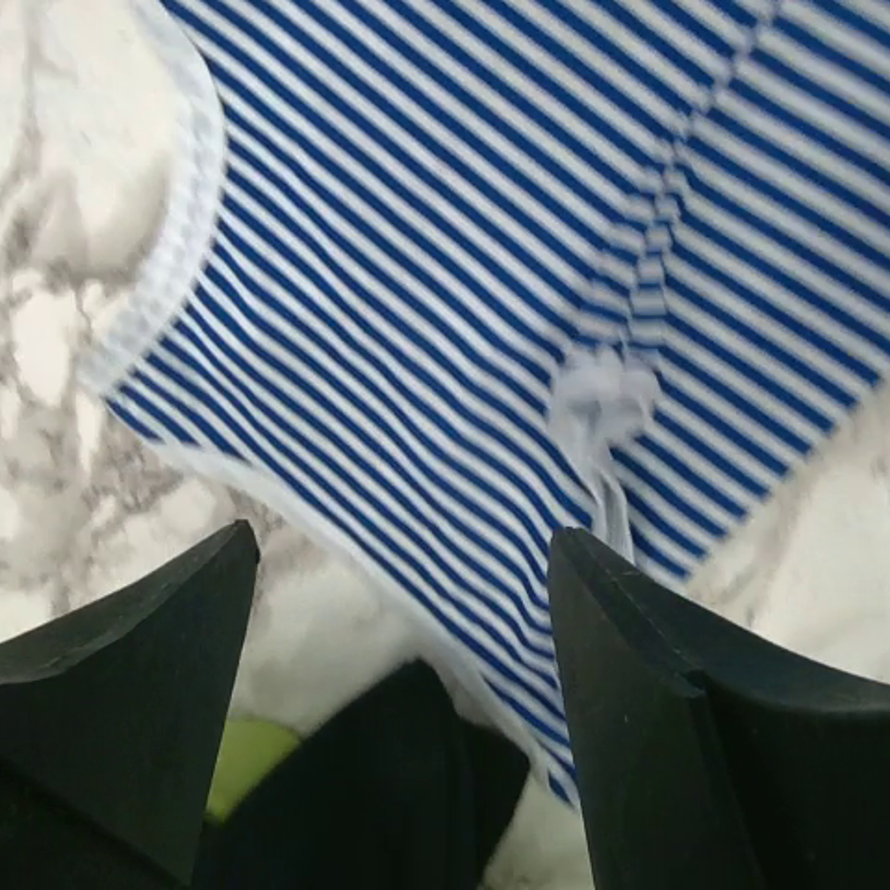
Question: Please report the left/right offset of the cloth at (397, 798) from the gripper. Reply in plain English.
Answer: Something like 0.009 metres to the left.

Question: How far the fingers are from the striped garment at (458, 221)? Reply in plain English.
Answer: The gap is 0.153 metres.

